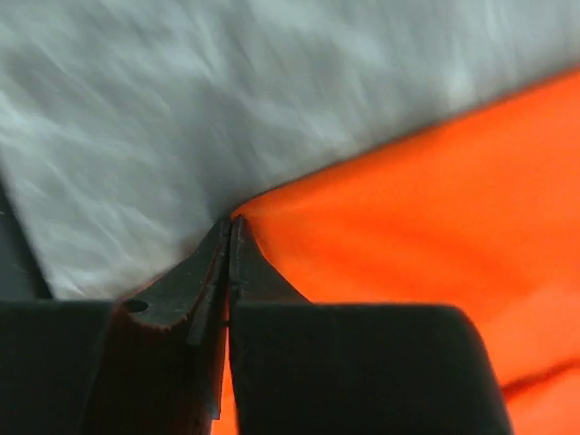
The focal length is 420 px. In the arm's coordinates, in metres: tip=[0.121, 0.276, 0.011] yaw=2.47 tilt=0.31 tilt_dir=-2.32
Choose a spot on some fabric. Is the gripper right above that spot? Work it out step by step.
Fabric: at (459, 215)
Where the gripper would land: (231, 225)
Gap right in the picture ≈ 0.080 m
Gap up in the picture ≈ 0.006 m
Picture right, in the arm's axes = (cos(yaw), sin(yaw)) = (cos(2.47), sin(2.47)) = (-0.783, 0.622)
Picture up, in the arm's axes = (-sin(yaw), cos(yaw)) = (-0.622, -0.783)
Move = gap right × picture right + gap up × picture up = 0.080 × (-0.783, 0.622) + 0.006 × (-0.622, -0.783) = (-0.066, 0.045) m
New position = tip + move = (0.121, 0.276) + (-0.066, 0.045) = (0.055, 0.321) m
Distance to move = √((-0.066)² + 0.045²) = 0.080 m
Lined up (within 0.02 m)? 0.080 ≥ 0.02, so no
